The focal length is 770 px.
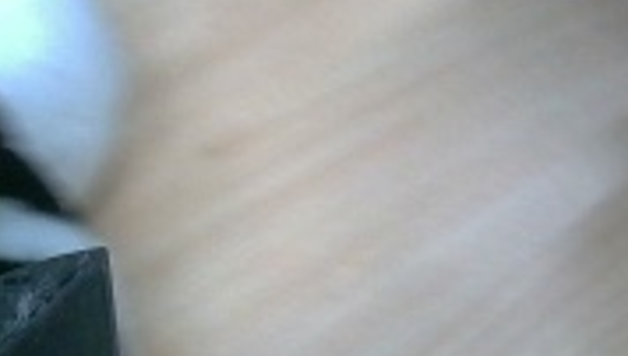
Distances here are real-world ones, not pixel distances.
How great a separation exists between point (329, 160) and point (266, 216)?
0.029 meters

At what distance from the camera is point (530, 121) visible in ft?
0.839

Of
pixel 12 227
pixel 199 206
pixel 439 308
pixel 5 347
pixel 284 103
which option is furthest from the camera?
pixel 284 103

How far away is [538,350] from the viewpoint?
20.7cm

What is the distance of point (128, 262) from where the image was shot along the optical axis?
9.72 inches

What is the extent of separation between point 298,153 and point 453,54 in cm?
6.8

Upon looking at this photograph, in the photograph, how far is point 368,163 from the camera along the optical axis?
25.5cm

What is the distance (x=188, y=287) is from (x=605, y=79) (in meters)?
0.157

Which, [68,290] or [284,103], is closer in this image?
[68,290]

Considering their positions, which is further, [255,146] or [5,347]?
[255,146]

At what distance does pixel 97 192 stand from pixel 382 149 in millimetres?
97

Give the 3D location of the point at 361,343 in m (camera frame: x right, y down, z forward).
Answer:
(0.014, 0.048, 0.217)

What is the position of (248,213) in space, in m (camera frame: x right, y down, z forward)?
(-0.020, 0.012, 0.251)

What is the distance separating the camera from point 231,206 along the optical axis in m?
0.254

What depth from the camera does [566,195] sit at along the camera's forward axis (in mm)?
236

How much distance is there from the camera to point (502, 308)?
0.216 meters

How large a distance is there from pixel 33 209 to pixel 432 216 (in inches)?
4.75

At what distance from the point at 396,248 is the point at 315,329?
0.036m

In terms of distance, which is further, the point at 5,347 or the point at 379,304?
the point at 379,304

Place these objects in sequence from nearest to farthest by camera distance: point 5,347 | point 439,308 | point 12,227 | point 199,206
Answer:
point 5,347 → point 12,227 → point 439,308 → point 199,206

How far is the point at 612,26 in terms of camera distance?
0.276 meters

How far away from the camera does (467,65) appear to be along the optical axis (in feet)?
0.902

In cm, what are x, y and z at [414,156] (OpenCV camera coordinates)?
(3.4, -0.7, 25.4)
